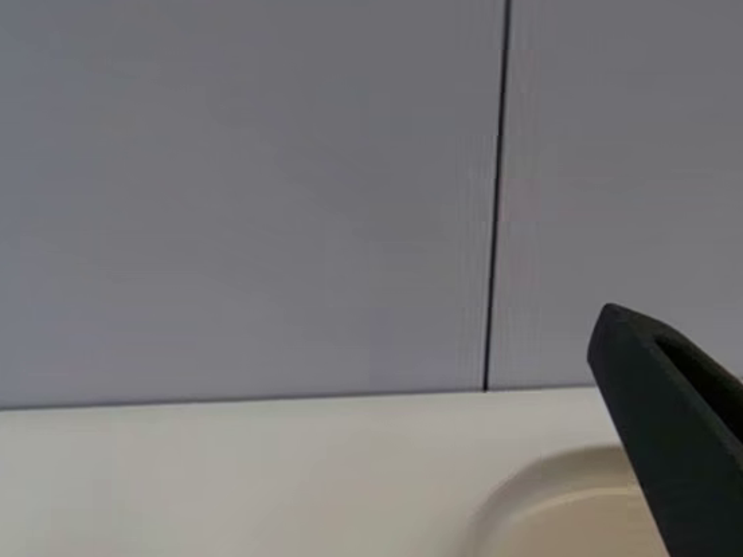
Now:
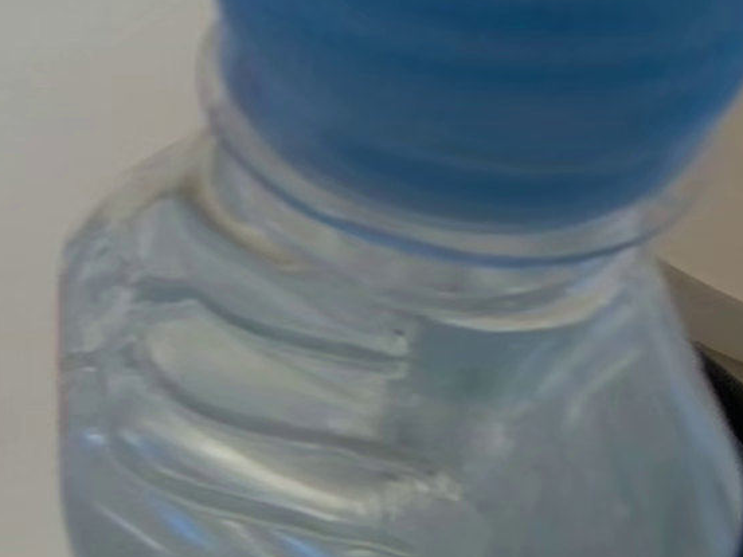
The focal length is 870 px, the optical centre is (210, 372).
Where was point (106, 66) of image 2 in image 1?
[275, 506]
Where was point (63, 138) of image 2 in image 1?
[245, 554]
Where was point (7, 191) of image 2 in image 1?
out of view
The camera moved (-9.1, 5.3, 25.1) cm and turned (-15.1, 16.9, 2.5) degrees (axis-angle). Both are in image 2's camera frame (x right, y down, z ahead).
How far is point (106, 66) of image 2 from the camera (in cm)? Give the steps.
Match in image 1: (275, 506)
Lens distortion: small
Without the rotation = (275, 506) rotated by (15.1, -16.9, -2.5) degrees = (15, 277)
Disparity in y = 277 - 66 = 211 px
Pixels from centre = 277 - 372 = -95 px
Depth = (focal length * move down - pixels from centre * move ahead) / disparity = (870 * 5.3 - (-95) * 25.1) / 211 = (4611 - (-2384.5)) / 211 = 6995.5 / 211 = 33.2 cm
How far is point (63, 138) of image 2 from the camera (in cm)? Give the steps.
Match in image 1: (245, 554)
Lens distortion: small
Without the rotation = (245, 554) rotated by (15.1, -16.9, -2.5) degrees = (-13, 327)
Disparity in y = 327 - 138 = 189 px
Pixels from centre = 327 - 372 = -45 px
Depth = (focal length * move down - pixels from centre * move ahead) / disparity = (870 * 5.3 - (-45) * 25.1) / 189 = (4611 - (-1129.5)) / 189 = 5740.5 / 189 = 30.4 cm
